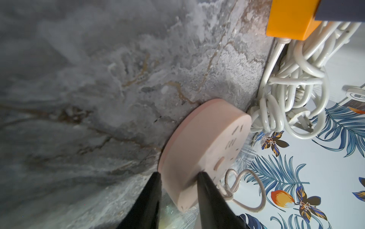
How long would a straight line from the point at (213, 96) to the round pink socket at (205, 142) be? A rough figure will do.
Just about 2 in.
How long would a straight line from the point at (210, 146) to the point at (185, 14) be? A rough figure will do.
Just about 3 in.
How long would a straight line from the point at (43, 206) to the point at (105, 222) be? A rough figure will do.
Just about 2 in.
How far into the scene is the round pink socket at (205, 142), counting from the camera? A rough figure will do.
It's roughly 3 in from the lens.
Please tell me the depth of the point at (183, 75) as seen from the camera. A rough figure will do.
About 3 in from the camera.
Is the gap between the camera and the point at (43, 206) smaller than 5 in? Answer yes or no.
Yes.
